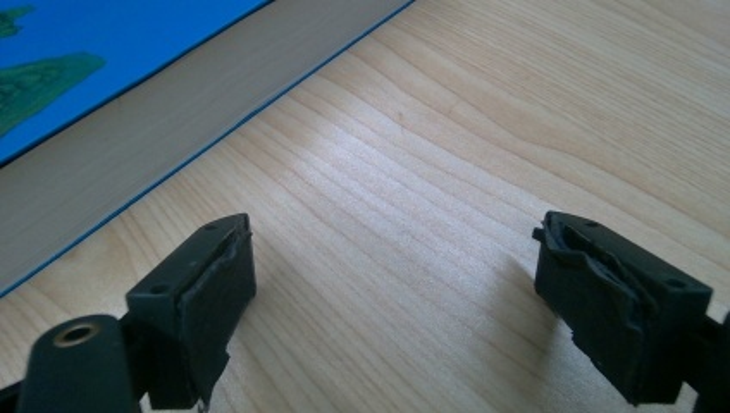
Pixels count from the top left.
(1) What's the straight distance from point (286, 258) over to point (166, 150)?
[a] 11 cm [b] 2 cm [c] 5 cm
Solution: c
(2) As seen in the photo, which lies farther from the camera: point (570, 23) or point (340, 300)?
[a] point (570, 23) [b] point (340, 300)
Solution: a
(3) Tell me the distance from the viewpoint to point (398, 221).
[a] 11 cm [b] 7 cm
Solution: a
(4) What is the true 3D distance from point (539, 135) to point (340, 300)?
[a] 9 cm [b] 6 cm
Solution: a
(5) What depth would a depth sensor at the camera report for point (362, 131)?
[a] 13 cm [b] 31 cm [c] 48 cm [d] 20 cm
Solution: a
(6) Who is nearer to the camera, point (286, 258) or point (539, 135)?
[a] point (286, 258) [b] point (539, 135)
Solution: a
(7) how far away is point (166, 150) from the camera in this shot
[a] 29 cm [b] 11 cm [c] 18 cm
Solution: b
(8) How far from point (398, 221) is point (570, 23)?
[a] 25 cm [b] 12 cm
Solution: b
